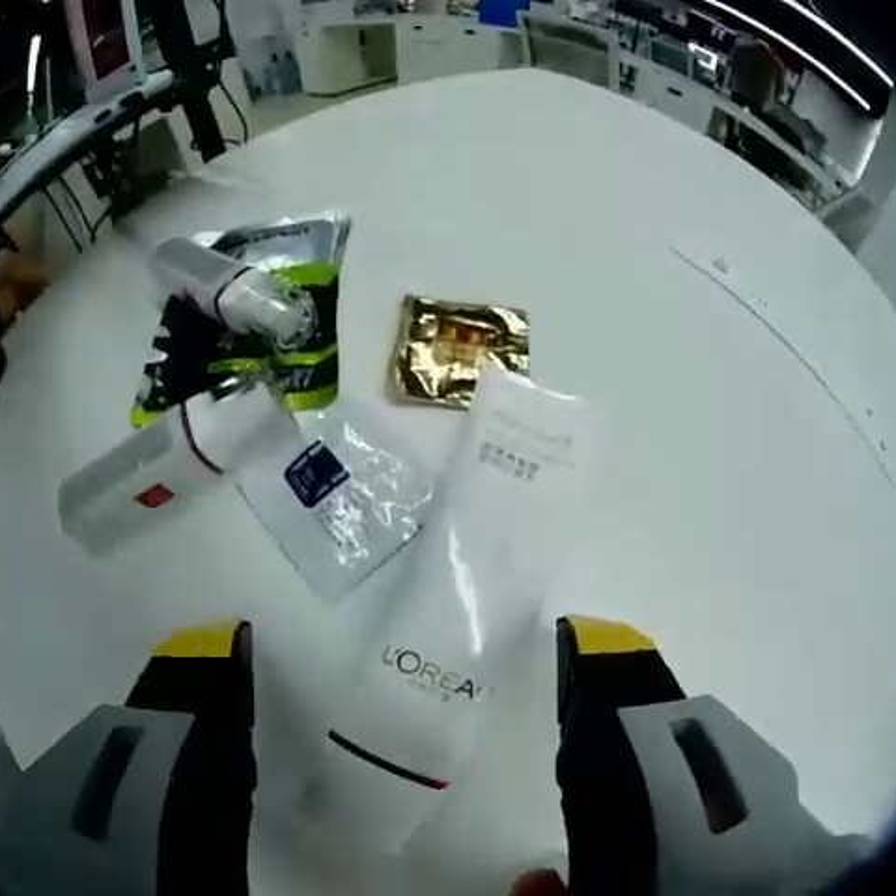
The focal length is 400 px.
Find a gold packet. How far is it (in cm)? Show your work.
Position in the image: (445, 344)
Opposite edges: (396, 346), (527, 363)
Span in pixels = sqrt((527 - 396)^2 + (363 - 346)^2) = 132 px
Real span ≈ 6.2 cm
Distance = focal length * real span / span in pixels = 400 * 6.2 / 132 = 18.8 cm
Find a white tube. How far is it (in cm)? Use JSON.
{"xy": [491, 542], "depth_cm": 14.5}
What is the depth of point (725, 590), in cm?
12.6
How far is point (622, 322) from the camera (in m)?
0.19
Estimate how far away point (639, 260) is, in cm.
21.1
